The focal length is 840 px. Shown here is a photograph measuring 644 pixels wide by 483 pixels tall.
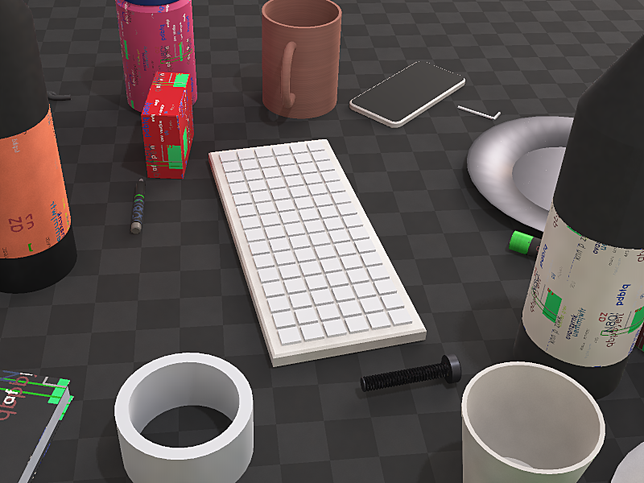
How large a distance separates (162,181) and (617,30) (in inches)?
27.91

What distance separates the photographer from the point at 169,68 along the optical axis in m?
0.922

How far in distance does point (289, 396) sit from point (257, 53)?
577 millimetres

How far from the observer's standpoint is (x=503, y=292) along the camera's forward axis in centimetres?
75.4

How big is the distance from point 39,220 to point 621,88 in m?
0.459

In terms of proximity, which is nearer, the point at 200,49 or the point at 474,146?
the point at 474,146

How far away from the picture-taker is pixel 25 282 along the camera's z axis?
2.368 feet

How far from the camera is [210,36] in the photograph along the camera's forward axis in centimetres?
112.7

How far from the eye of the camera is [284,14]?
97.7 centimetres

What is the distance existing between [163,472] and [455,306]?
0.993ft

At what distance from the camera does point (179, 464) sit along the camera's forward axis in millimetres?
547

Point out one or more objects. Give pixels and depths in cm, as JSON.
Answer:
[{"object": "pen", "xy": [138, 207], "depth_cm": 81.4}, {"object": "phone", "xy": [406, 94], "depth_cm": 100.9}, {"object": "bolt", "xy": [416, 374], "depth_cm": 65.3}, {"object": "box", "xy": [168, 125], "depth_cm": 82.8}]

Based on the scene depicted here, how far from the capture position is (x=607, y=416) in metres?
0.648

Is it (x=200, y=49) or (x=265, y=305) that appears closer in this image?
(x=265, y=305)

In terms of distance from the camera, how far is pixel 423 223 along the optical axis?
2.716 ft

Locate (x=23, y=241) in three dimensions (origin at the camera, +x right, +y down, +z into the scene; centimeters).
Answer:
(-24.7, 0.0, 69.6)

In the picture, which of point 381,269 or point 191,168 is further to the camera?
point 191,168

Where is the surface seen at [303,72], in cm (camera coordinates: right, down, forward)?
(-2.1, -18.8, 93.5)
